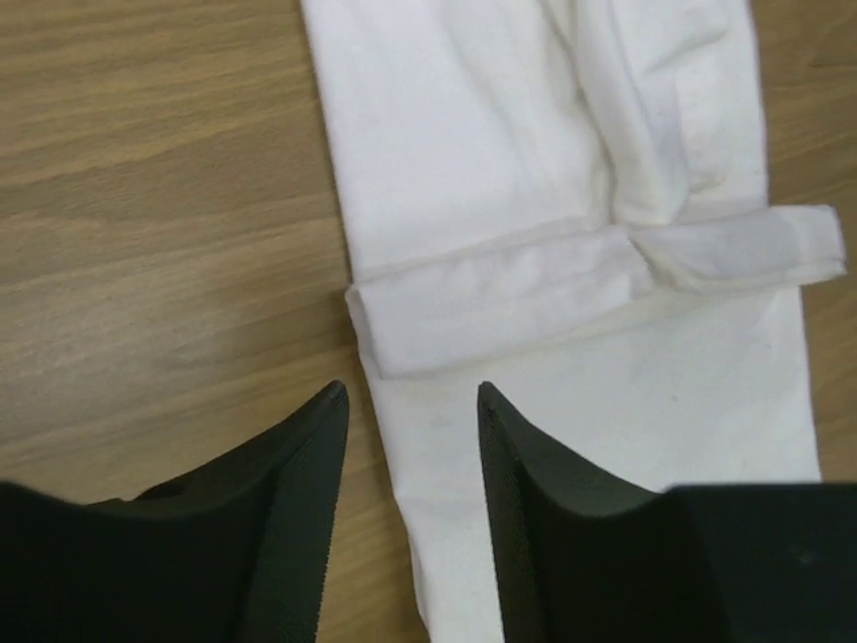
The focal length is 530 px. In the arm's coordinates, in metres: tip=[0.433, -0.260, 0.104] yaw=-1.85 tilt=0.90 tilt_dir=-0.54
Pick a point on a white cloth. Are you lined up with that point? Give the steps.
White cloth: at (567, 237)
Spot straight below the gripper: (357, 368)
Gap right in the image: about 0.096 m
Gap up in the image: about 0.060 m
Image right, in the arm's axes = (cos(yaw), sin(yaw)) = (cos(-1.85), sin(-1.85)) = (-0.276, -0.961)
Image up, in the arm's axes = (-sin(yaw), cos(yaw)) = (0.961, -0.276)
Move = gap right * image right + gap up * image up = 0.096 * (-0.276, -0.961) + 0.060 * (0.961, -0.276) = (0.031, -0.109) m
New position = tip + move = (0.433, -0.260) + (0.031, -0.109) = (0.464, -0.369) m
Distance to move = sqrt(0.031^2 + (-0.109)^2) = 0.113 m
Lined up (within 0.02 m)? 0.113 >= 0.02, so no
